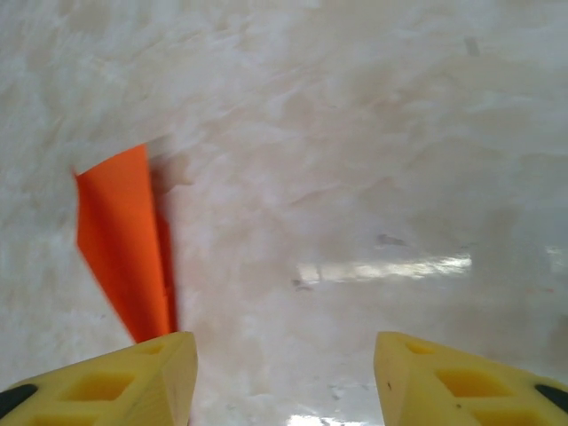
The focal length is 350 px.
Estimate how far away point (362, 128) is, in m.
0.183
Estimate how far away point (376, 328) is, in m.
0.167
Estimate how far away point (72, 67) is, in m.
0.348
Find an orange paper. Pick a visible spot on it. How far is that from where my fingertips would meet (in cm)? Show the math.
Where the fingertips would meet: at (286, 348), depth: about 9.3 cm
Orange paper: at (122, 235), depth: about 24.1 cm
Ahead = object depth - fingertip depth = 24.1 - 9.3 = 14.8 cm
Right of the fingertips: about -11.3 cm
Down from the fingertips: about -2.2 cm
Total distance = sqrt(ahead^2 + right^2 + down^2) = sqrt(14.8^2 + (-11.3)^2 + (-2.2)^2) = 18.8 cm
